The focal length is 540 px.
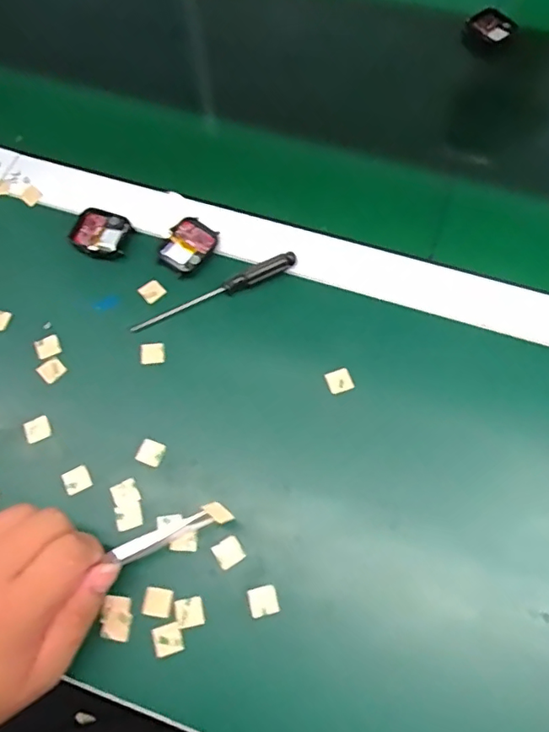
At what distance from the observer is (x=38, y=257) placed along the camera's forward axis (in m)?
0.43

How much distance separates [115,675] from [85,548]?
80mm

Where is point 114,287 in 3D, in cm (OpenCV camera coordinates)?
(-12.3, -6.0, 41.5)

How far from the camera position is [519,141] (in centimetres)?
100.7

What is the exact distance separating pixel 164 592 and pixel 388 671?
14.4 cm

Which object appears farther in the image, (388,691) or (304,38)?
(304,38)

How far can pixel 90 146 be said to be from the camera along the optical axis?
0.91 meters

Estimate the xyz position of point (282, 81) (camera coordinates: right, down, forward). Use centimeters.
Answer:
(1.4, -52.1, 96.9)

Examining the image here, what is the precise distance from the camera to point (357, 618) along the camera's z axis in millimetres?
346

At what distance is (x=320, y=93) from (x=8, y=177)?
693 millimetres

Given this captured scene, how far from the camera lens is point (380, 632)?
1.131 feet

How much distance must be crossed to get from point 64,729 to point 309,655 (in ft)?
0.75

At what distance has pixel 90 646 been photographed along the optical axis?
33.3cm

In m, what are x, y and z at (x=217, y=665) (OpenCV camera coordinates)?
(-0.034, 0.178, 0.333)

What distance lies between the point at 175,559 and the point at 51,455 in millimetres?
112

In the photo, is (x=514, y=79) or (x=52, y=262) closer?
(x=52, y=262)

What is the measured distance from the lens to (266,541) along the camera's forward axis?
0.36 meters

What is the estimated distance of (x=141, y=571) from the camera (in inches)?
13.67

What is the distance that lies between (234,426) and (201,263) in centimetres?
12.9

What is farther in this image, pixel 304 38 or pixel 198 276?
pixel 304 38

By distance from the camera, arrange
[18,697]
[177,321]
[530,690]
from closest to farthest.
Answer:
[18,697]
[530,690]
[177,321]

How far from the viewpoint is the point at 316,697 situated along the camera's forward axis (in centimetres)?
33.4

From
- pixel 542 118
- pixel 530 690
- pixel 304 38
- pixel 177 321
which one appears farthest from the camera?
pixel 542 118
